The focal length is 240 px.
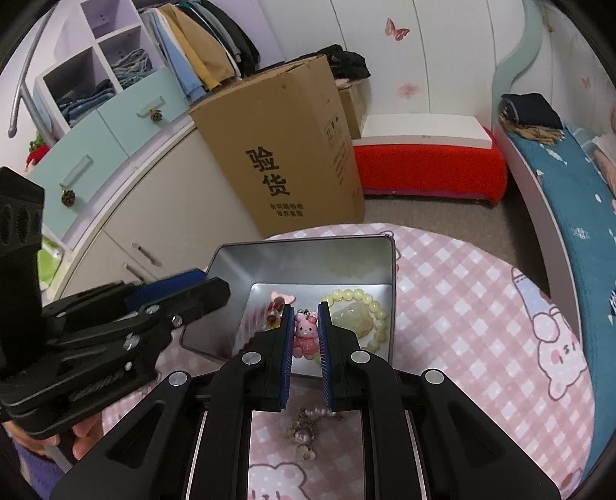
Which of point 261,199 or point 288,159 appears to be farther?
point 261,199

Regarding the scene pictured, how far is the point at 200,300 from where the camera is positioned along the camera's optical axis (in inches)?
4.60

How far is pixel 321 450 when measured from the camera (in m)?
0.133

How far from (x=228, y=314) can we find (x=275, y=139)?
2.126 feet

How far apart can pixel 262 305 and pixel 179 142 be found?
2.560ft

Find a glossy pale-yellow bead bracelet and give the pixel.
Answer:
(368,304)

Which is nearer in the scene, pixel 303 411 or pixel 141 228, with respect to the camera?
pixel 303 411

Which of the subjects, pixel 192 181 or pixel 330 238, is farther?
pixel 192 181

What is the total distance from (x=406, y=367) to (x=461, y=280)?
90 mm

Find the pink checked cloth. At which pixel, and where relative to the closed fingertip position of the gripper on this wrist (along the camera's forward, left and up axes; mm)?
(462, 308), offset (33, -131, -7)

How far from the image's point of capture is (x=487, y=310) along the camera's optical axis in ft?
0.496

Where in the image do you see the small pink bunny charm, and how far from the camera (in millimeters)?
[305, 335], 120 millimeters

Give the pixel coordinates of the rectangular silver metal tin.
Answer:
[308, 265]

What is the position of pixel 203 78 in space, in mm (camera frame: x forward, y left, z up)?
(690, 397, 708)

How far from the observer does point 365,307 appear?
0.188 meters

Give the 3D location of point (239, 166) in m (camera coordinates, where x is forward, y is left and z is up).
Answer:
(0.847, 0.245, 0.345)

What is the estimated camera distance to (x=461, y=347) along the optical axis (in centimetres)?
14.5

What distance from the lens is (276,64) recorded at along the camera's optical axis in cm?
98.4

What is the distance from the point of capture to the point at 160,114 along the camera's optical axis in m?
0.652

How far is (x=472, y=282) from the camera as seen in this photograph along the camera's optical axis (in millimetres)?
171

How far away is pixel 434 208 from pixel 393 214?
0.232 meters
